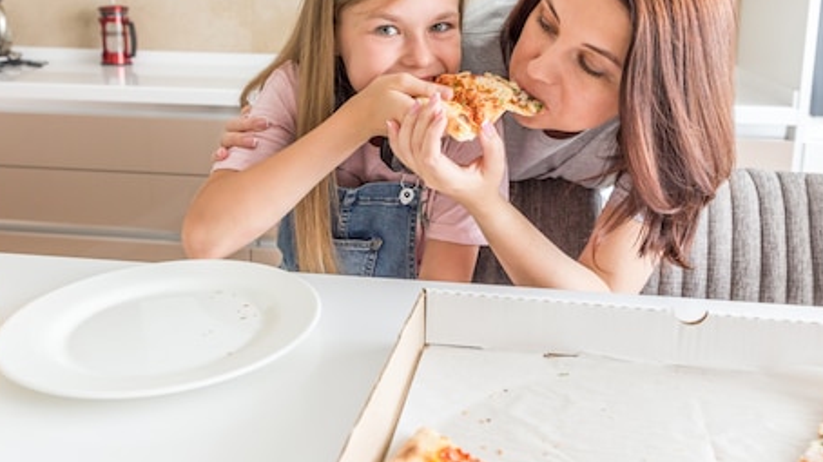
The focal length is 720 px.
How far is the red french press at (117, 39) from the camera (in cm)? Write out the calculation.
Opposite edges: (115, 4), (120, 66)
Physical span ≈ 21.7 cm
Apparent span = √((120 − 115)² + (66 − 4)²) = 62 px
Depth = focal length × physical span ÷ apparent span = 720 × 21.7 ÷ 62 = 252.0 cm
